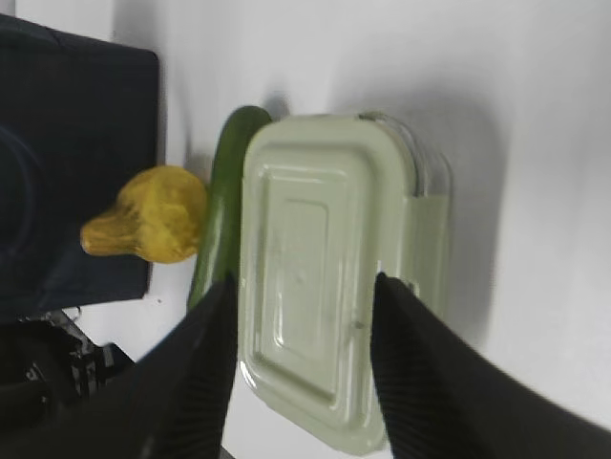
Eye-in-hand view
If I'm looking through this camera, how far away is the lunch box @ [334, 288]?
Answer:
18.8 cm.
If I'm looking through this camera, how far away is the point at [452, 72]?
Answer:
21.4 cm.
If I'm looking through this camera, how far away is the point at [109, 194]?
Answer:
38.9 cm.
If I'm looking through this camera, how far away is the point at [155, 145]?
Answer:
42.5 cm.
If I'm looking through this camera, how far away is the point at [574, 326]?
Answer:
18.1 cm.
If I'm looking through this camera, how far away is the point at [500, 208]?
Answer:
20.0 cm.
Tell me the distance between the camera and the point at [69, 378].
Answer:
62.9 cm.
